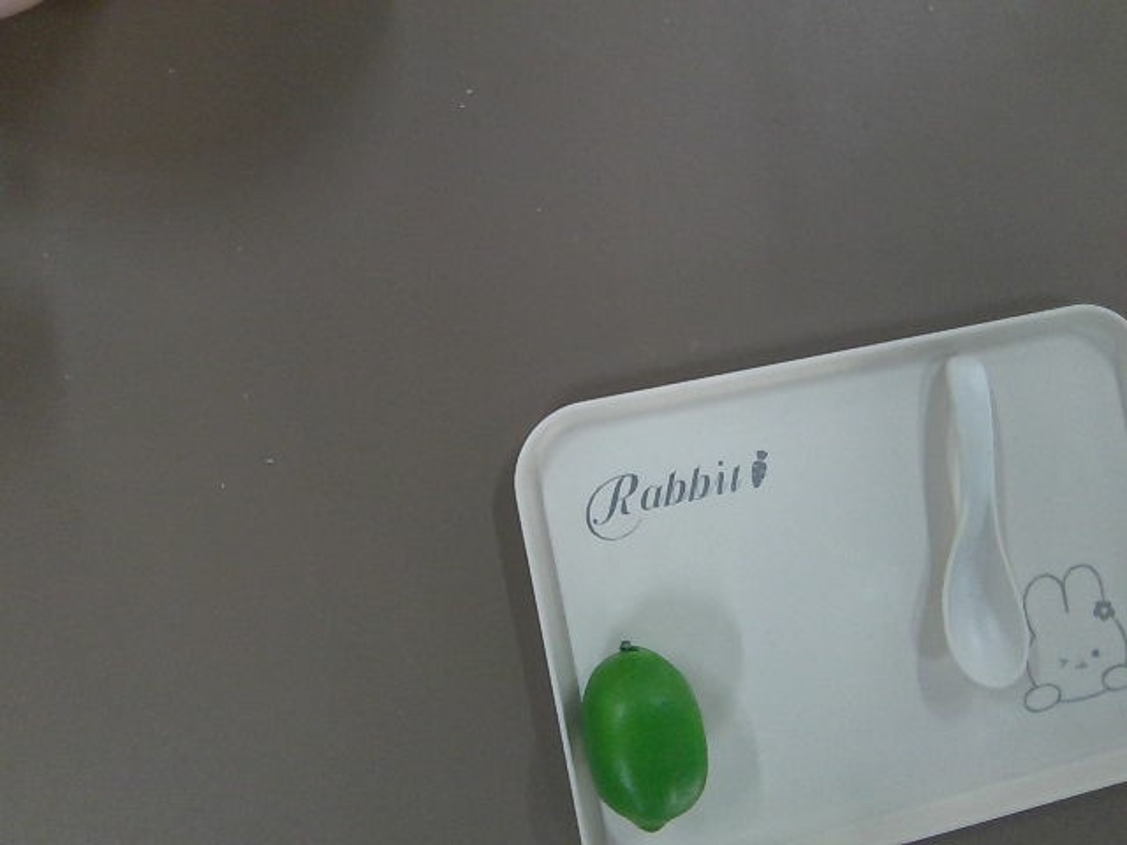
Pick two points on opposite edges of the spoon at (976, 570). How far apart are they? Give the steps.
Physical size ~ 14.7 cm
Opposite edges: (945, 368), (994, 687)
Size in pixels = sqrt((994 - 945)**2 + (687 - 368)**2) = 323 px
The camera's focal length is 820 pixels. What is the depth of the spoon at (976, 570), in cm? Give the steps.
Depth = focal length * physical size / size in pixels = 820 * 14.7 / 323 = 37.3 cm
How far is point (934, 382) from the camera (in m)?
0.386
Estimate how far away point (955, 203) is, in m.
0.391
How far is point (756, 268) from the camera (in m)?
0.380
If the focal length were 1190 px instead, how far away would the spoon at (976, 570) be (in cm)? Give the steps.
Depth = focal length * physical size / size in pixels = 1190 * 14.7 / 323 = 54.2 cm
